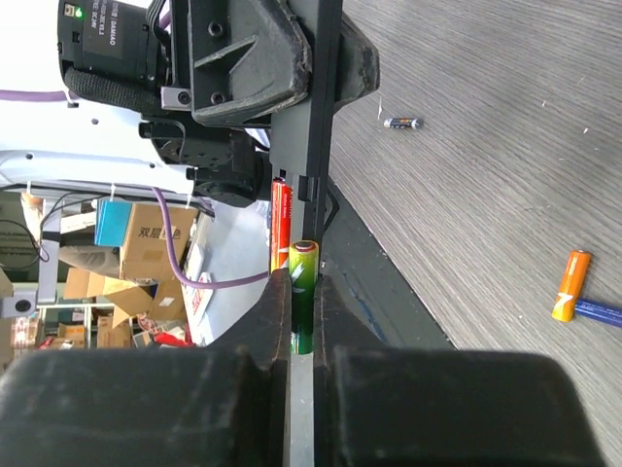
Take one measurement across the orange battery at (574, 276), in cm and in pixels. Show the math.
Physical span ~ 4.3 cm
Opposite edges: (561, 320), (582, 251)
Span in pixels = sqrt((582 - 561)**2 + (320 - 251)**2) = 72 px
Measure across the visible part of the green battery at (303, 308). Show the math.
Physical span ~ 4.0 cm
Opposite edges: (303, 240), (303, 353)
Span in pixels = 353 - 240 = 113 px
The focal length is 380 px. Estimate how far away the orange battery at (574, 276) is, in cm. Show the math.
Depth = focal length * physical span / span in pixels = 380 * 4.3 / 72 = 22.7 cm
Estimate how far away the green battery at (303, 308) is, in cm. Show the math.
Depth = focal length * physical span / span in pixels = 380 * 4.0 / 113 = 13.5 cm
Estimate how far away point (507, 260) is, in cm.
26.6
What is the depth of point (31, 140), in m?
0.319
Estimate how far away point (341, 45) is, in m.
0.120
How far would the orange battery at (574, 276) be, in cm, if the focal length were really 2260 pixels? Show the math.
Depth = focal length * physical span / span in pixels = 2260 * 4.3 / 72 = 135.0 cm
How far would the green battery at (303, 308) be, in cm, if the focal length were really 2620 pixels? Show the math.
Depth = focal length * physical span / span in pixels = 2620 * 4.0 / 113 = 92.7 cm
